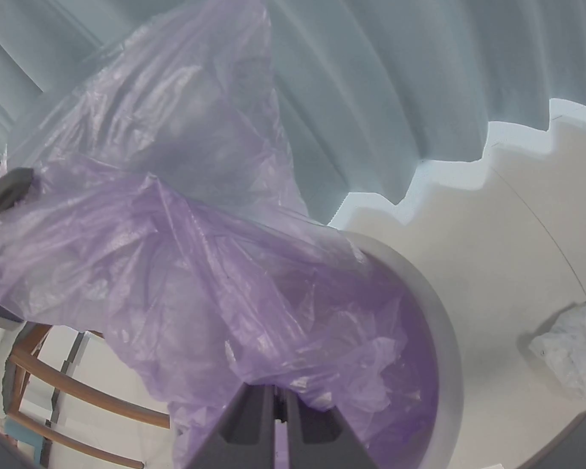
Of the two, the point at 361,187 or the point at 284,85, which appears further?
the point at 361,187

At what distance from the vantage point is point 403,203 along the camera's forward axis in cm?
42.3

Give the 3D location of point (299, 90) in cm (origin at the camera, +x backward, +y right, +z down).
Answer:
(-36.2, 1.3, -26.1)

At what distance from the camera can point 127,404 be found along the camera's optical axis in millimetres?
263

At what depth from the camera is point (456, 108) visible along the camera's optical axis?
0.293 metres

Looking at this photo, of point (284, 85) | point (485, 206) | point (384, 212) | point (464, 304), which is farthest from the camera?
point (384, 212)

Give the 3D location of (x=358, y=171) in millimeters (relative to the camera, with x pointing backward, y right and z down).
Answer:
(-471, 143, -139)

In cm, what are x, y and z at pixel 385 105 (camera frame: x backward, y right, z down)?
(-32.2, 15.4, -21.4)

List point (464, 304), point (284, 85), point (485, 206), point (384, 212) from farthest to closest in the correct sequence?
1. point (384, 212)
2. point (284, 85)
3. point (485, 206)
4. point (464, 304)

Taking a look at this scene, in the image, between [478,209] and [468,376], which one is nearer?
[468,376]

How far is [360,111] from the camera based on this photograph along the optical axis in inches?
11.98

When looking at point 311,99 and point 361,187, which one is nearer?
point 311,99

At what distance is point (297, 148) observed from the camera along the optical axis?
1.398 feet

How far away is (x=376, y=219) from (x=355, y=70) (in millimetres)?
280

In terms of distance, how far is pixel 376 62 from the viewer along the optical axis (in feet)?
0.970

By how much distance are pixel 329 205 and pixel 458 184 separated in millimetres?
276

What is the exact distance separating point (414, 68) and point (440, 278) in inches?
13.35

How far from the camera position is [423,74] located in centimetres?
28.5

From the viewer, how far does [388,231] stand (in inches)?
16.14

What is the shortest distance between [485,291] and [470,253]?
65mm

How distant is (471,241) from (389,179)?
0.589ft

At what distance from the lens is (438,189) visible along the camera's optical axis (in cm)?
38.3

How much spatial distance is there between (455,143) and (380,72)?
0.637 feet
